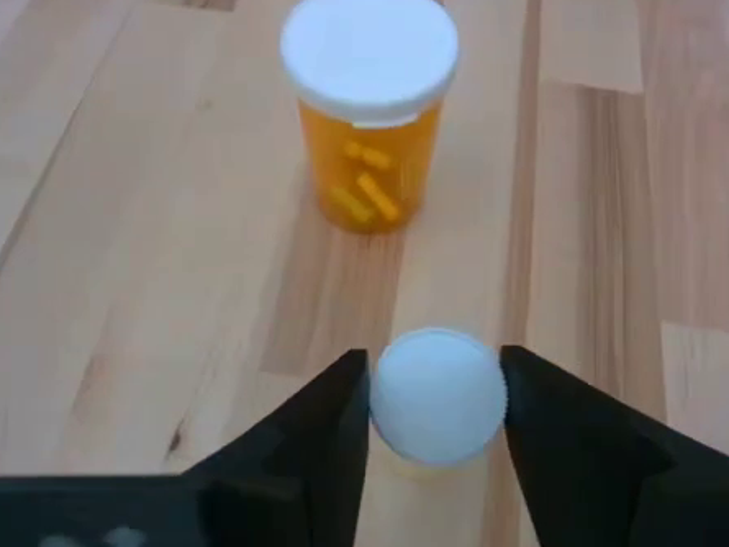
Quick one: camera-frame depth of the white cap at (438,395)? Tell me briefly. 104mm.
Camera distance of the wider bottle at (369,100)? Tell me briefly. Looks like 128mm.
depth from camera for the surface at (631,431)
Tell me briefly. I'd say 66mm.
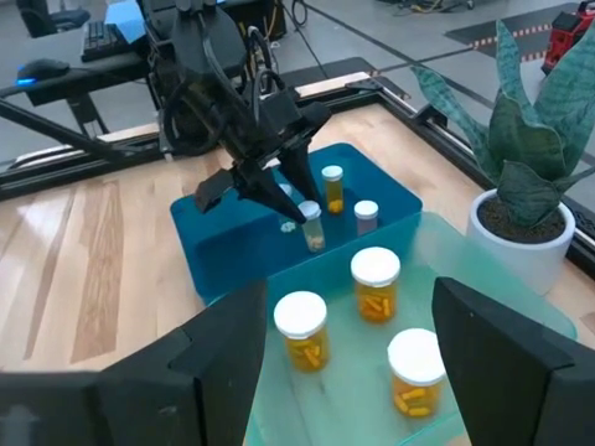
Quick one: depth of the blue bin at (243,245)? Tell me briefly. 526mm.
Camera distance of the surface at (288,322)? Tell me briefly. Looks like 335mm.
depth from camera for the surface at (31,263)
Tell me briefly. I'd say 568mm.
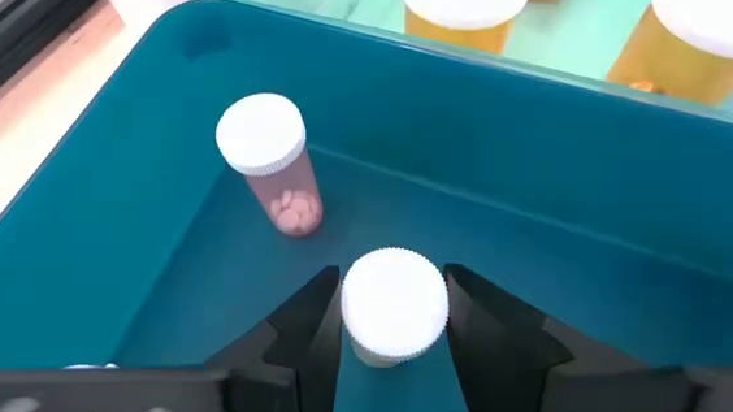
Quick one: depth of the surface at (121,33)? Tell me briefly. 247mm.
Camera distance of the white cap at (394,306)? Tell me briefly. Looks like 103mm.
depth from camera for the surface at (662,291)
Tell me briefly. I'd say 168mm.
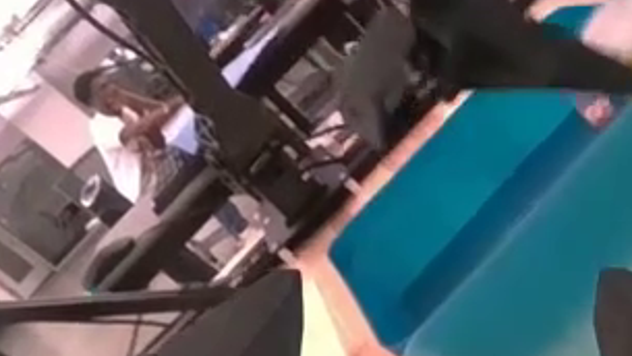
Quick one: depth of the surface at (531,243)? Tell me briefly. 423mm.
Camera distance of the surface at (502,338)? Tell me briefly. Looks like 376mm.
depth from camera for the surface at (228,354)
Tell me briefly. I'd say 75mm.
